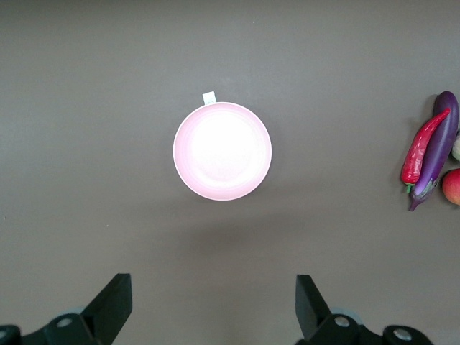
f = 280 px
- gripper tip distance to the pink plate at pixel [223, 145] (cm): 43.3
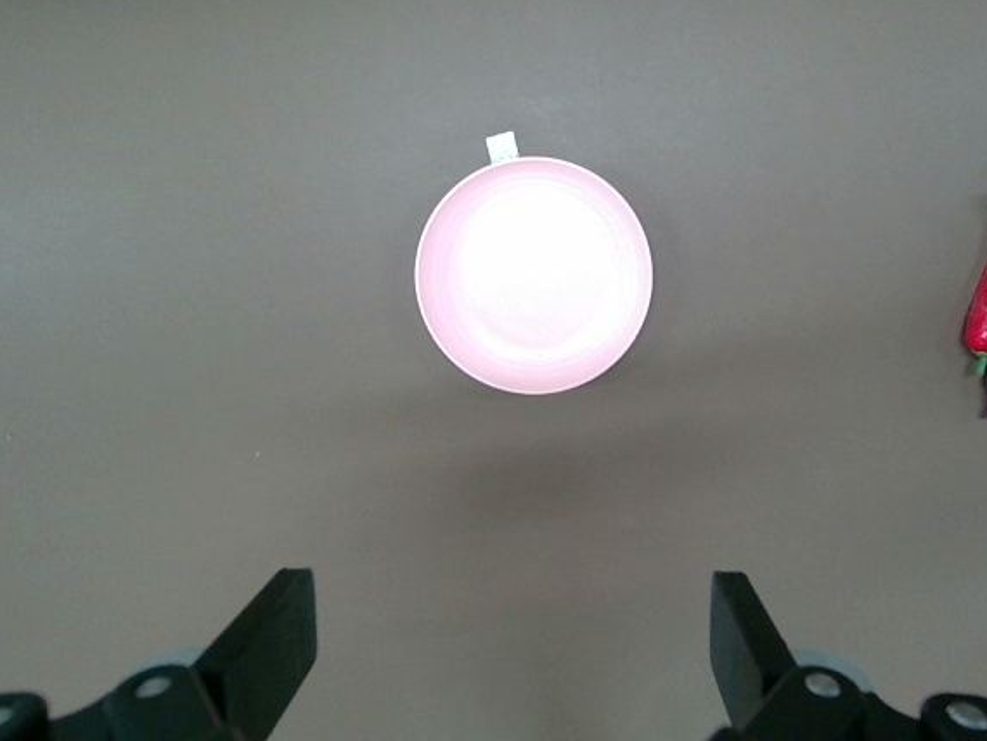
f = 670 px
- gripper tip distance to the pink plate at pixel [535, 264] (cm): 43.3
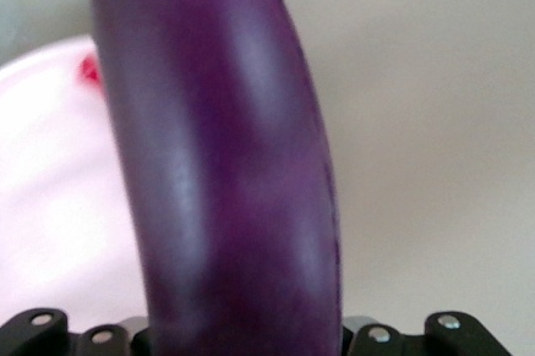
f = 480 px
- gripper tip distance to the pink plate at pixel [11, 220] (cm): 13.8
